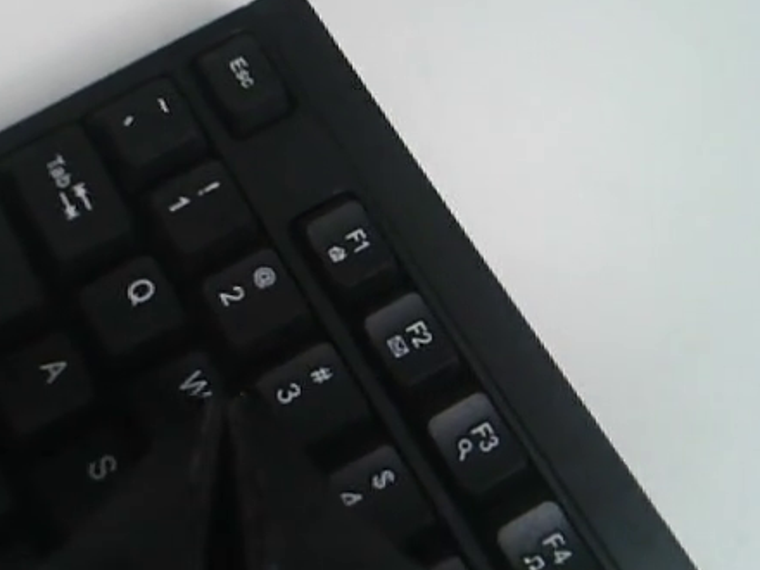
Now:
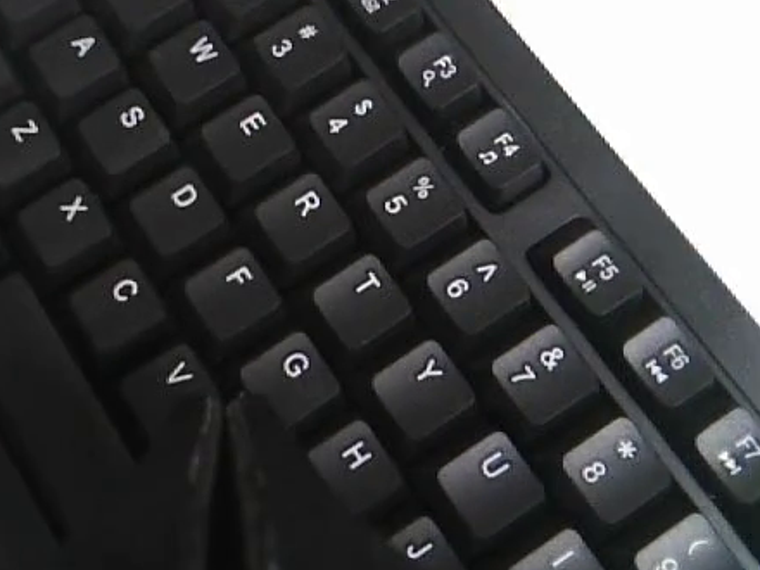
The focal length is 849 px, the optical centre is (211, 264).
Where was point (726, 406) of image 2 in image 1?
out of view
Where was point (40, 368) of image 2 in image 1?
out of view
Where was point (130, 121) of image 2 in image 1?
[99, 477]
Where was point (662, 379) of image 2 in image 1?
out of view
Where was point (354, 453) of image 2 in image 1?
out of view
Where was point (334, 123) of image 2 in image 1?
[346, 501]
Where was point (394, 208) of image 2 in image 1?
out of view
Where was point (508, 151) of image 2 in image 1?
[560, 562]
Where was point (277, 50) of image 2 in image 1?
[282, 399]
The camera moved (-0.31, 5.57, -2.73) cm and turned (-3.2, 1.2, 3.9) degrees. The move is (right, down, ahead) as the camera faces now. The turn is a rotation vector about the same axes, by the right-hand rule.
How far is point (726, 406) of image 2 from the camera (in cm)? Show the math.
Same point in image 1: out of view, so can't triangulate
Depth by eye ≈ 15.0 cm
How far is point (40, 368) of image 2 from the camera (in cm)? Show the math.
Same point in image 1: out of view, so can't triangulate
Depth by eye ≈ 15.6 cm
